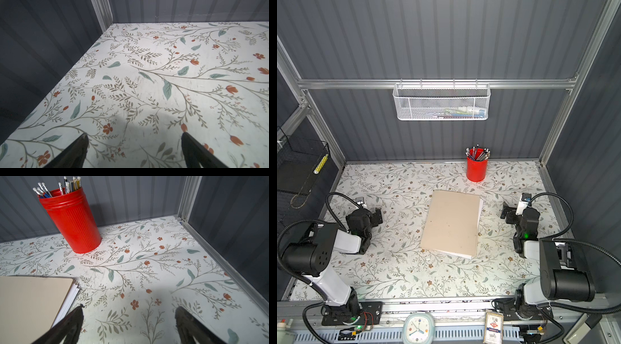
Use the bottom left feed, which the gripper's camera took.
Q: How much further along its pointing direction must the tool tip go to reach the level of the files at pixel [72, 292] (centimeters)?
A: 10.3
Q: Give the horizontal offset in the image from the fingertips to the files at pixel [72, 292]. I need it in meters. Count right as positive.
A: -0.131
